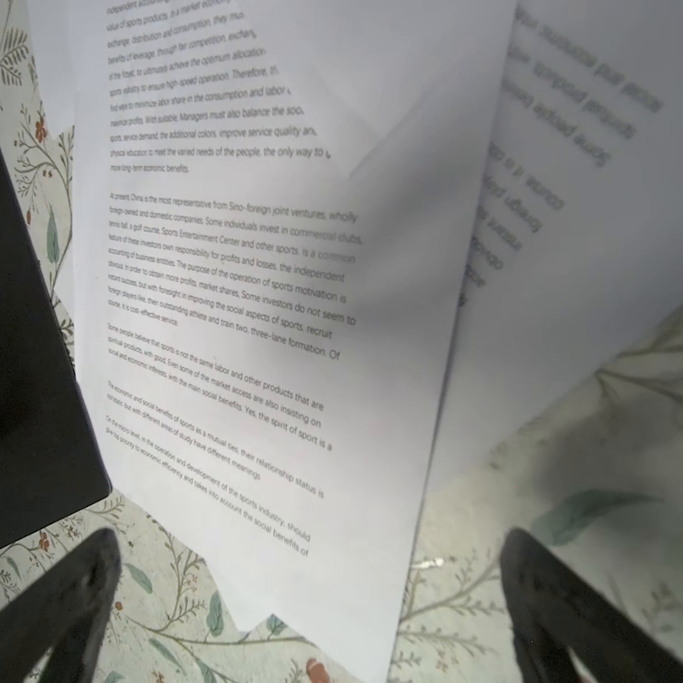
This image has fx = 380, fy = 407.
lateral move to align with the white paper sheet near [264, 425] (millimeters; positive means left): 18
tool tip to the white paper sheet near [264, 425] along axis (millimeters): 63
